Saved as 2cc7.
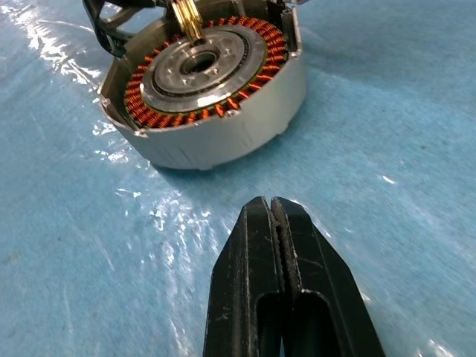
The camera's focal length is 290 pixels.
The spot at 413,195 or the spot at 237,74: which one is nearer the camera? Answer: spot at 413,195
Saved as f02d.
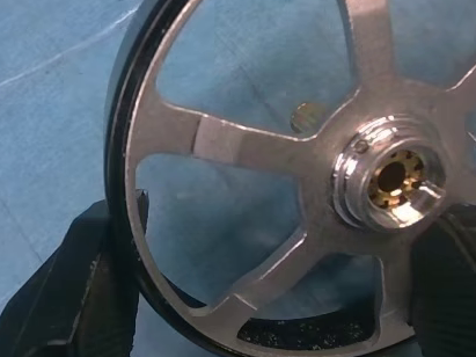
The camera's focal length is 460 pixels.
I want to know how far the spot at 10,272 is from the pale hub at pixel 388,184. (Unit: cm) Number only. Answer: 10
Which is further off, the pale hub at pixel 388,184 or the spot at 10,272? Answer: spot at 10,272
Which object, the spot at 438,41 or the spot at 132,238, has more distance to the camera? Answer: spot at 438,41
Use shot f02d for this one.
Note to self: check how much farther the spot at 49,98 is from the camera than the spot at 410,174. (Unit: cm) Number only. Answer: 5
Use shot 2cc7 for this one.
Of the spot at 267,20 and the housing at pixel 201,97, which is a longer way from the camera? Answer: spot at 267,20
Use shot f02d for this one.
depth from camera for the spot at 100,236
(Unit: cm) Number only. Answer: 7
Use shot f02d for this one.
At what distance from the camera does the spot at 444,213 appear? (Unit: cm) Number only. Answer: 8
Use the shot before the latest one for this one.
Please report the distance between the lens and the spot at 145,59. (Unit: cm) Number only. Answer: 15
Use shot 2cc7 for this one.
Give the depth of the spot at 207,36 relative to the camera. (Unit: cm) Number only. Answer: 14
